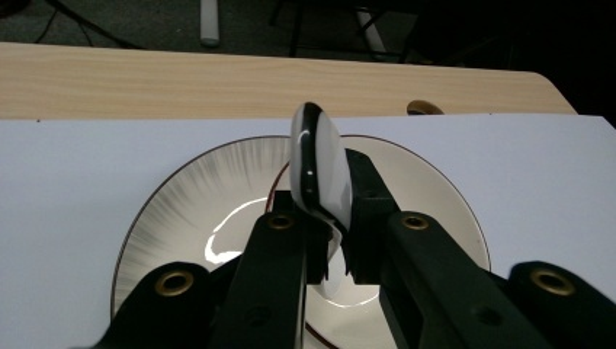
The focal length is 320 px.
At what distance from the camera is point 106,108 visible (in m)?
0.260

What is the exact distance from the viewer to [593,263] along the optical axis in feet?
0.875

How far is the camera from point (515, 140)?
1.066 feet

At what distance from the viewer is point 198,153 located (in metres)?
0.233

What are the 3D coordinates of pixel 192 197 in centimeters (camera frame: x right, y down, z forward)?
(-7.2, 1.4, 19.6)

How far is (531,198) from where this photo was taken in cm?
28.9

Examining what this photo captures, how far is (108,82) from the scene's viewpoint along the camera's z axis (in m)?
0.273

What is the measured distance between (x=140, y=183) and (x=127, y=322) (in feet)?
0.594

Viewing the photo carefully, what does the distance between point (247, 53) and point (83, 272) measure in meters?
1.200

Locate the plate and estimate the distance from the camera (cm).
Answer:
(180,197), 19.0 cm

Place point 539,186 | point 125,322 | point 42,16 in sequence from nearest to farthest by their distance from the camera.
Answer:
1. point 125,322
2. point 539,186
3. point 42,16

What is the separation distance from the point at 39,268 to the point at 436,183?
0.227m

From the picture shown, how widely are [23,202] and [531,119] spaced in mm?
456

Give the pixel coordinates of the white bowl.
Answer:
[320, 163]

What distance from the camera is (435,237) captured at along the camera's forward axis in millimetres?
69

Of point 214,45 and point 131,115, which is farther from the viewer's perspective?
point 214,45

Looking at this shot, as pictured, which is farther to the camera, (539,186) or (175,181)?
(539,186)

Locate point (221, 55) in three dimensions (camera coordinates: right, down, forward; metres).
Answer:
(-0.089, -0.122, 0.323)

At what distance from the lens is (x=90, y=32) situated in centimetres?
112.6
